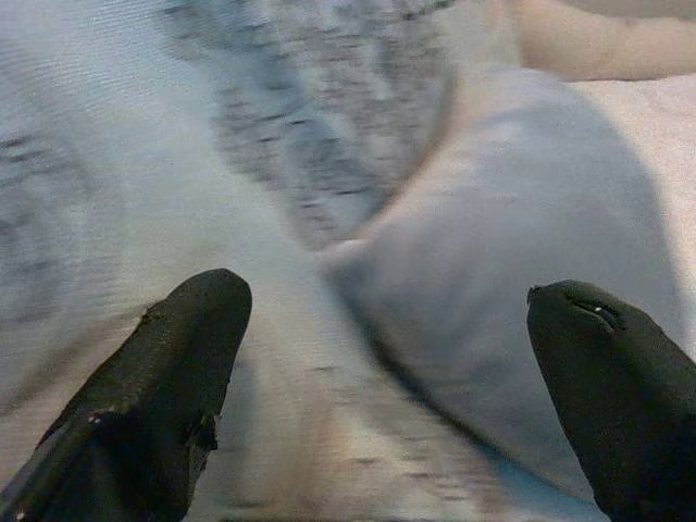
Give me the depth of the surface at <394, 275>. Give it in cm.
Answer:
Depth: 22 cm.
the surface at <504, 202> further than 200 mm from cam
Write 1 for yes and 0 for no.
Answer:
1
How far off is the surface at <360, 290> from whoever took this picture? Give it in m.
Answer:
Maybe 0.22 m.
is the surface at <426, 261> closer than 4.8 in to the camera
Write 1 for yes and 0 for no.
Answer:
0
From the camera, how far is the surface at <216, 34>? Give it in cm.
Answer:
That's 18 cm.
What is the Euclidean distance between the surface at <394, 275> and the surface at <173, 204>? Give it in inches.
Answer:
About 4 in.
